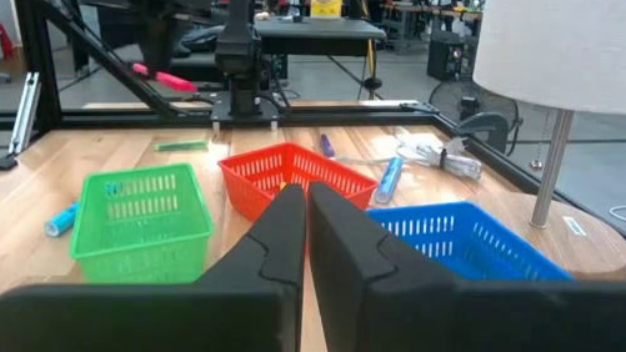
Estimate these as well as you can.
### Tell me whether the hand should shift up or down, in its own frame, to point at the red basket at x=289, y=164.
You'd move down.

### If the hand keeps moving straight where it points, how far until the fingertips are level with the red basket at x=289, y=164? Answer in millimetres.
Close to 378 millimetres.

